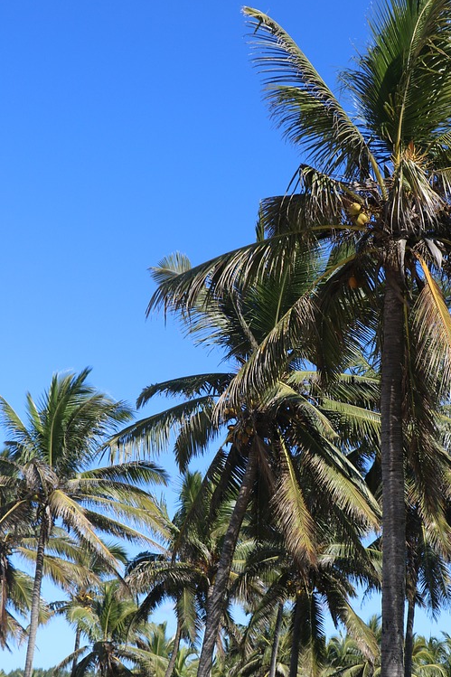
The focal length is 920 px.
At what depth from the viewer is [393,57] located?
41.7ft

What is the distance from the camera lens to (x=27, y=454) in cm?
2551

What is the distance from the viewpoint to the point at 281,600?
27.2 m

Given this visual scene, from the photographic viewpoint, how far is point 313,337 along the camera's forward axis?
14.0 m

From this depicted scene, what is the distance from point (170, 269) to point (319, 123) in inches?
260

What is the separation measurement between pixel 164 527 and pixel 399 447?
12884mm

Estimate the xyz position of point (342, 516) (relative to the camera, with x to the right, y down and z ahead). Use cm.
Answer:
(220, 333, 1711)

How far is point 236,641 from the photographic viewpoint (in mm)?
33581

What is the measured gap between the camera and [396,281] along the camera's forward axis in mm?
12937

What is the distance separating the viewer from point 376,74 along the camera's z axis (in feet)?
42.8

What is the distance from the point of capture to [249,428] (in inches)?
694

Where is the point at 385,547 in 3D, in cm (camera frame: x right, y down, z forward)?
(216, 282, 1229)

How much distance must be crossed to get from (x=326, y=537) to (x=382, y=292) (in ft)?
29.5

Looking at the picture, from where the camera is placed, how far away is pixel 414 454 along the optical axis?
14176 mm

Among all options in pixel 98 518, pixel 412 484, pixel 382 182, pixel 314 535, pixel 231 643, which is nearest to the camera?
pixel 382 182

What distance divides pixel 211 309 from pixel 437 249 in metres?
6.81

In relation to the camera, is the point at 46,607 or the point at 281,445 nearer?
the point at 281,445

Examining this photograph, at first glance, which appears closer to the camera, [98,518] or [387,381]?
[387,381]

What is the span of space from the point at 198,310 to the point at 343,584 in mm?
12452

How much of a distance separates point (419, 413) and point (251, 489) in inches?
191

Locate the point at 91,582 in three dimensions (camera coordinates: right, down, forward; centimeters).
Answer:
(-407, 743, 2796)

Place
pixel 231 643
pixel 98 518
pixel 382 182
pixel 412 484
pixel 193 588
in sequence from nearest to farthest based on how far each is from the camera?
pixel 382 182, pixel 412 484, pixel 98 518, pixel 193 588, pixel 231 643

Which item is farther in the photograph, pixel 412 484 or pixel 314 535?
pixel 412 484
